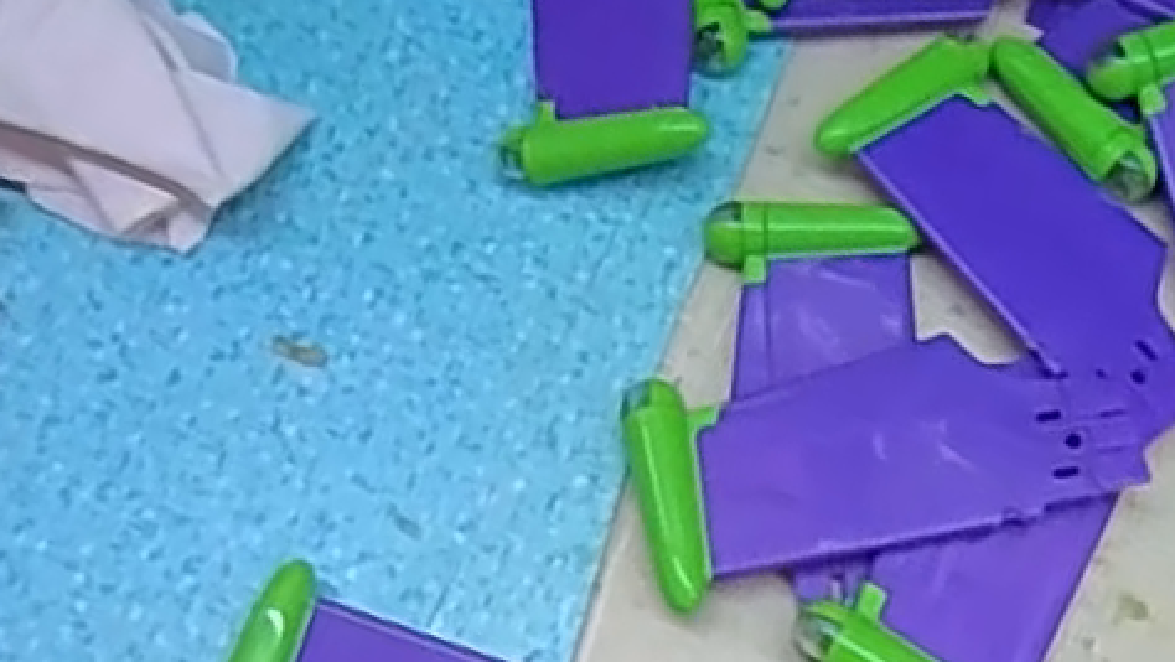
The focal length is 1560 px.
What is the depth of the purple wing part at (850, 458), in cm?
29.3
